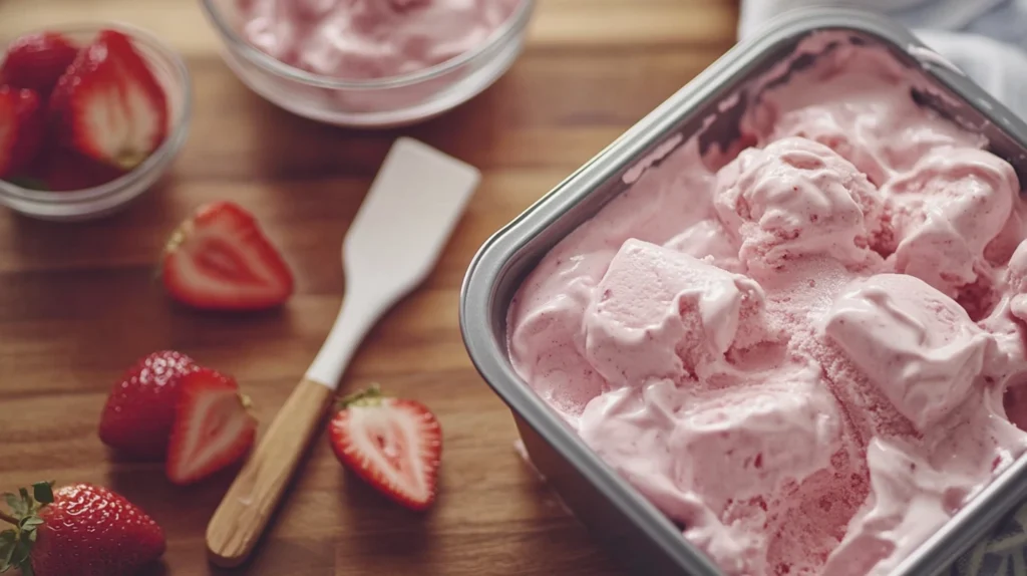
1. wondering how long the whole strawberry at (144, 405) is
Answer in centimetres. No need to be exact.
4 centimetres
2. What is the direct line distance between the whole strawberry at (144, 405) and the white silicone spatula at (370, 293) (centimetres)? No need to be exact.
9 centimetres
